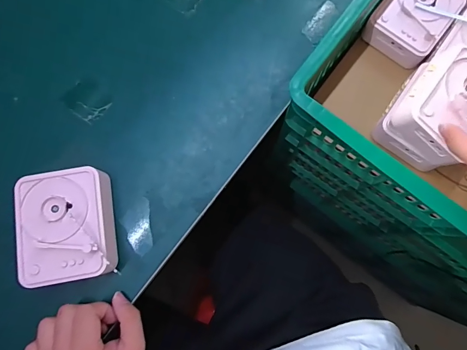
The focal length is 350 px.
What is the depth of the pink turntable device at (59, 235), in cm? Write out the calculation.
Edges: (65, 169), (65, 282)
Actual size ≈ 13.4 cm
Apparent size = 282 − 169 = 113 px
Depth = focal length × actual size ÷ apparent size = 350 × 13.4 ÷ 113 = 41.5 cm
